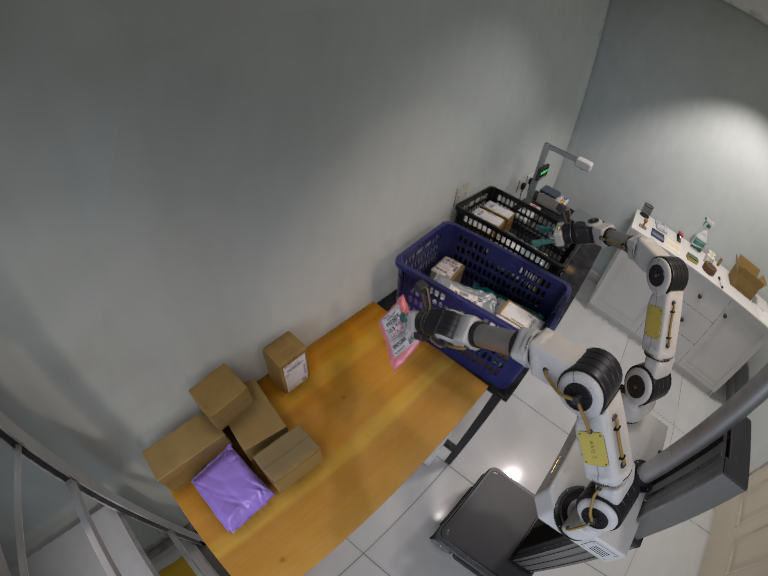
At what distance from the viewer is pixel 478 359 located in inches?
42.89

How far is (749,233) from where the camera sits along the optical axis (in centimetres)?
161.8

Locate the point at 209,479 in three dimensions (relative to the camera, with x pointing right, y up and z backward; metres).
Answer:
(-0.425, -0.467, -0.715)

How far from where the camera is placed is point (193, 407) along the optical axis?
85.6 cm

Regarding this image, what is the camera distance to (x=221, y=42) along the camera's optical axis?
439 mm

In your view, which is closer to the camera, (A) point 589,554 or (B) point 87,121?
(B) point 87,121

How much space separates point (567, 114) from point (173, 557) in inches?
128.98

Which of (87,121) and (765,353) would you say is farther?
(765,353)

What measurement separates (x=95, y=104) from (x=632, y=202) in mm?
3058

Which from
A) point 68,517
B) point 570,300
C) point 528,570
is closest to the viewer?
point 68,517

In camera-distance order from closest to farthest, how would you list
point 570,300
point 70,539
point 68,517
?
1. point 70,539
2. point 68,517
3. point 570,300

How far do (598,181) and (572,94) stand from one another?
80.2cm

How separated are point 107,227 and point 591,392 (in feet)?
2.610

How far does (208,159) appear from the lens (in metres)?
0.554

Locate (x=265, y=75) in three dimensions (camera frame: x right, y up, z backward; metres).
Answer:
(-0.211, 0.379, -0.538)

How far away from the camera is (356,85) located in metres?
0.706

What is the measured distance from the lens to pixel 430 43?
0.783 metres

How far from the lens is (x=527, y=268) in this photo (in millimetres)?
1163

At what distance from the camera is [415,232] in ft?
4.242

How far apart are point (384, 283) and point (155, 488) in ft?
3.613

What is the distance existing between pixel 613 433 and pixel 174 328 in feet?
2.814

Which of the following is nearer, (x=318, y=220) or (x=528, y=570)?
(x=318, y=220)

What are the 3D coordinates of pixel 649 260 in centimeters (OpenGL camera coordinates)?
(62.9, 6.5, -68.6)
